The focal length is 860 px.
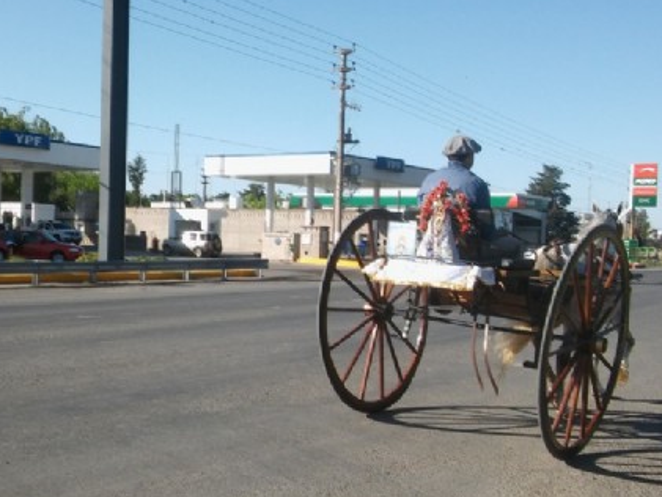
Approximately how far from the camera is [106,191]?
27.0m

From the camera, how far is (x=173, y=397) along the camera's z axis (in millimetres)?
7476

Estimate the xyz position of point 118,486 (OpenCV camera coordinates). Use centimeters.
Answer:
(-121, 136, 487)

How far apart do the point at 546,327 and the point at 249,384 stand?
375 cm

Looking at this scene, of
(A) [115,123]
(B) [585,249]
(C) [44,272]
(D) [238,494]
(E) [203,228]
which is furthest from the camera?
(E) [203,228]

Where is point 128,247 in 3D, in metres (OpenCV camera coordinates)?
(-14.23, -0.06, 59.80)

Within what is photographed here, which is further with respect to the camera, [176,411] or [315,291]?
[315,291]

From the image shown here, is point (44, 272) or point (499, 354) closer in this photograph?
point (499, 354)

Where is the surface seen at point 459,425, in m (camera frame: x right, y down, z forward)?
(1.03, 1.42, 6.92)

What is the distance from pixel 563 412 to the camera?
232 inches

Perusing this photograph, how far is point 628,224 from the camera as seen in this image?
7312 mm

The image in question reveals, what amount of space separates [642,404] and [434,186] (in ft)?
11.1

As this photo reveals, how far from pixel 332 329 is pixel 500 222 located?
6.25 meters

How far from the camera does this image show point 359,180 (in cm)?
5200

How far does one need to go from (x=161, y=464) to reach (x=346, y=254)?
2585mm

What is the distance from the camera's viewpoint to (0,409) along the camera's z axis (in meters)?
6.65

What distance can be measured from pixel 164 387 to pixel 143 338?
3.52 metres

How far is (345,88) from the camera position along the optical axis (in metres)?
43.3

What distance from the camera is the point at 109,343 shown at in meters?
10.7

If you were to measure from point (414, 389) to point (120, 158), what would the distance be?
20801 millimetres

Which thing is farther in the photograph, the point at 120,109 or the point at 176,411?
the point at 120,109

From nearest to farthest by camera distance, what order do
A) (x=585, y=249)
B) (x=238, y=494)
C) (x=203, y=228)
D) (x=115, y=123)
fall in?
(x=238, y=494) < (x=585, y=249) < (x=115, y=123) < (x=203, y=228)

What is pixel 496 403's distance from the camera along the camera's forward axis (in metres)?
7.91
